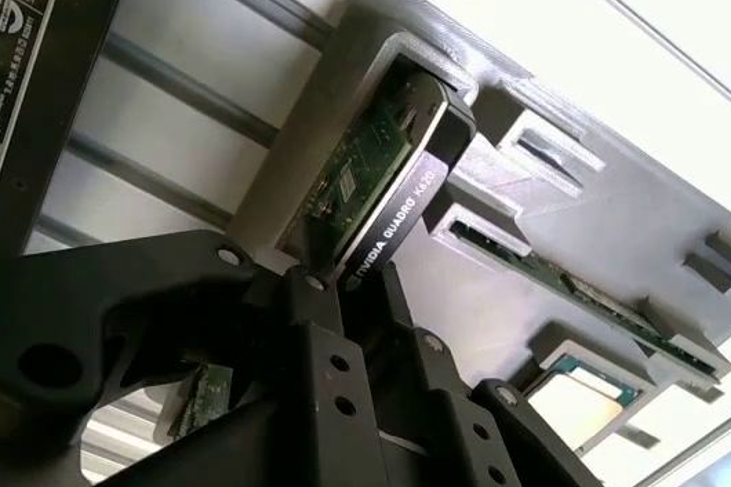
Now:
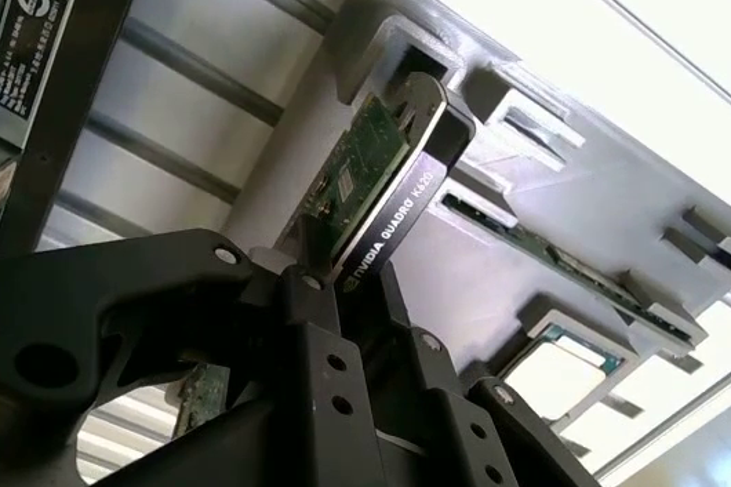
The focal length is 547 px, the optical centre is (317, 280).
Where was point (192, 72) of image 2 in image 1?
[180, 91]
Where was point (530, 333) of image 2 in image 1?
[542, 364]
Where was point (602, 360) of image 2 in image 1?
[618, 392]
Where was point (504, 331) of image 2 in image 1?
[514, 361]
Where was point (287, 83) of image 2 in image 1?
[283, 102]
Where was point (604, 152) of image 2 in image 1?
[623, 174]
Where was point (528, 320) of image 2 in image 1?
[541, 351]
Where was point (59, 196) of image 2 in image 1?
[40, 222]
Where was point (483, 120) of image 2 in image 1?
[494, 142]
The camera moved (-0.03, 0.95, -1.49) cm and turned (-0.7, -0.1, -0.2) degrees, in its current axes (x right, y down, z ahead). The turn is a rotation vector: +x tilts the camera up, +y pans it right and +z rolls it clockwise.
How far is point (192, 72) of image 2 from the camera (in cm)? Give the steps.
Match in image 1: (180, 91)
Lens distortion: small
Corrected for the turn = (180, 91) rotated by (0.7, 0.1, 0.2) degrees = (181, 83)
Parallax in x = 181 - 192 = -11 px
Pixels from centre = 181 - 317 = -136 px
Depth = (focal length · move right - pixels from centre · move ahead) / parallax = (547 · (-0.03) - (-136) · (-1.49)) / (-11) = (-16.41 - 202.64) / (-11) = -219.05 / (-11) = 19.9 cm
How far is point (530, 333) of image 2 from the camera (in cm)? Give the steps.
Match in image 1: (542, 364)
Lens distortion: small
Corrected for the turn = (542, 364) rotated by (0.7, 0.1, 0.2) degrees = (542, 358)
Parallax in y = 358 - 333 = 25 px
Pixels from centre = 358 - 280 = 78 px
Depth = (focal length · move down - pixels from centre · move ahead) / parallax = (547 · 0.95 - 78 · (-1.49)) / 25 = (519.65 - (-116.22)) / 25 = 635.87 / 25 = 25.4 cm
